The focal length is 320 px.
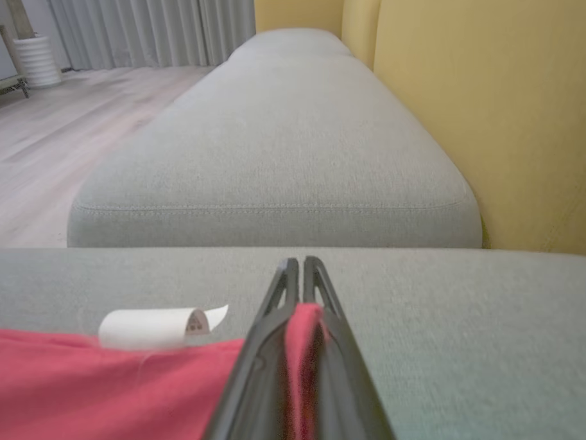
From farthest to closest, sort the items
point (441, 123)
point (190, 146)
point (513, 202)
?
point (441, 123) > point (190, 146) > point (513, 202)

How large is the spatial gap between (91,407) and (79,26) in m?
3.92

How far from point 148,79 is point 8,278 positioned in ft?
9.73

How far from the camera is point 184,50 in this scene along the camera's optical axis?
3.12 metres

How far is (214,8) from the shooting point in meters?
2.93

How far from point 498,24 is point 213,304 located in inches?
19.82

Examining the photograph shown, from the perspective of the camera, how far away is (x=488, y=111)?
438 millimetres

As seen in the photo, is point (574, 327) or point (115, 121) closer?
point (574, 327)

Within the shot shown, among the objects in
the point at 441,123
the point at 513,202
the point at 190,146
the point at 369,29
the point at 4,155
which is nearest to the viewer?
the point at 513,202

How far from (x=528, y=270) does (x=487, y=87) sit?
1.054 ft

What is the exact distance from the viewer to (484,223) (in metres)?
0.43

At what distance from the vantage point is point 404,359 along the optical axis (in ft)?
0.52

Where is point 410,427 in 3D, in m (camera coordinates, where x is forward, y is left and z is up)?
(0.128, -0.051, -0.089)

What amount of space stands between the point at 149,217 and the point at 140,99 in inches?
83.76

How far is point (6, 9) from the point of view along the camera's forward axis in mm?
2389

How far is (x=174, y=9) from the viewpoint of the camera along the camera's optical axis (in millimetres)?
2944

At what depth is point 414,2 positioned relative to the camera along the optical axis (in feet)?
2.55

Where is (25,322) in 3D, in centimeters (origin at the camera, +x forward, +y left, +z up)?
(18.0, 15.7, -6.0)

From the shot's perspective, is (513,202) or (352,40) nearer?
(513,202)

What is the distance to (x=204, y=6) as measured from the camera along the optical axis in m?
2.93

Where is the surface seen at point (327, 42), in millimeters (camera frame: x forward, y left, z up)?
(1525, -159, 823)

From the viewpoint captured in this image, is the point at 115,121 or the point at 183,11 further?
the point at 183,11

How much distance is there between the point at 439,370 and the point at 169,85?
2.80 m
